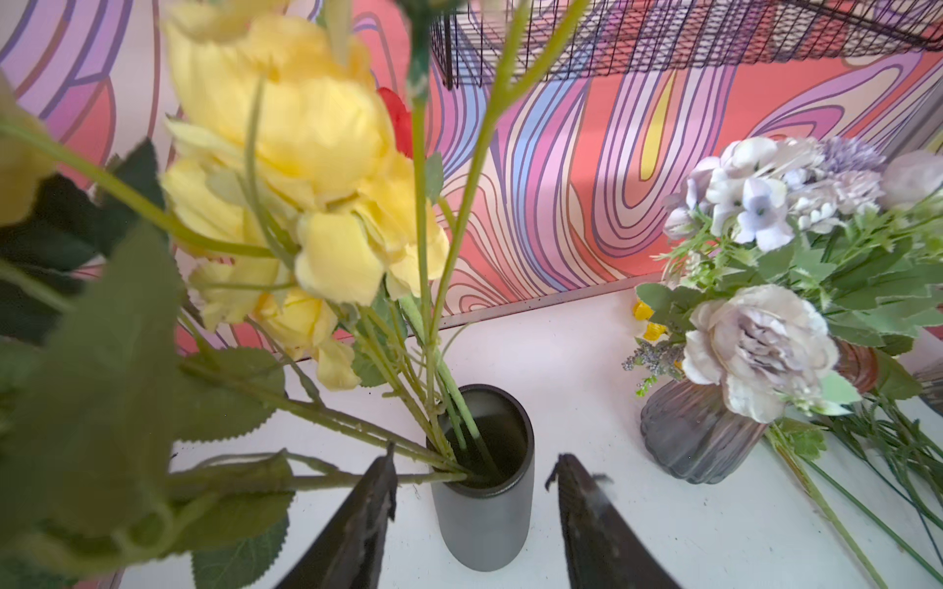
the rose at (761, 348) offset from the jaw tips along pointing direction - 2.9 inches.
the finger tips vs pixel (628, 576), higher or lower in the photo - Higher.
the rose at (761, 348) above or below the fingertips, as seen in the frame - Above.
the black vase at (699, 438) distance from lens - 13.3 inches.
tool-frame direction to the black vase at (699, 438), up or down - Down.
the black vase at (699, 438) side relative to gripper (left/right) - Right.
